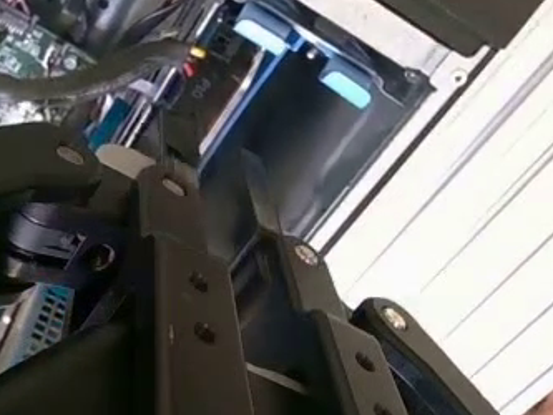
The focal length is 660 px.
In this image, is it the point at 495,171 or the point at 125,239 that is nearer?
the point at 125,239

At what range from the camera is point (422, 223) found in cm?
42.1

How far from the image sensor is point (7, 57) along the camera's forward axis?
328mm

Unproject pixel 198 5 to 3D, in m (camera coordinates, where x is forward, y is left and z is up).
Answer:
(0.234, 0.028, 0.073)

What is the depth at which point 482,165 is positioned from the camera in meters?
0.404

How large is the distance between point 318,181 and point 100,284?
0.503 ft

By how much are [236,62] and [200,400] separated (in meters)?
0.153

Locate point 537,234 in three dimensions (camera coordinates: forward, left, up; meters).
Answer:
(0.431, -0.158, -0.016)

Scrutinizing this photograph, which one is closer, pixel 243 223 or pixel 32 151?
pixel 32 151

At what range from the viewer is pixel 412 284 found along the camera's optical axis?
0.444m

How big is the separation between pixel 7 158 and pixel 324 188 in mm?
163

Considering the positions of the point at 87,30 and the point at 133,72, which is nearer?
the point at 133,72

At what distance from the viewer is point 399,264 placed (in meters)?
0.436

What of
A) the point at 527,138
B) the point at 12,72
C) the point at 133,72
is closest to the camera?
the point at 133,72

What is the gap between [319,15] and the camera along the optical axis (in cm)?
19.6

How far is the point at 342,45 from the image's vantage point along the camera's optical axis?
7.97 inches

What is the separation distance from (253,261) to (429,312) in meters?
0.352

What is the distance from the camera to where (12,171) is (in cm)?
9.1

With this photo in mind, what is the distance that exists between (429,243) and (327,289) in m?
0.322

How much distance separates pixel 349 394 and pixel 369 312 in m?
0.032

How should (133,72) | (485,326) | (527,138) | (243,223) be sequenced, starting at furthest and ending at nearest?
1. (485,326)
2. (527,138)
3. (133,72)
4. (243,223)

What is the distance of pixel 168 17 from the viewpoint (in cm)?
24.6

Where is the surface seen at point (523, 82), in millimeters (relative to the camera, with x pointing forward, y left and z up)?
(380, -134, 69)
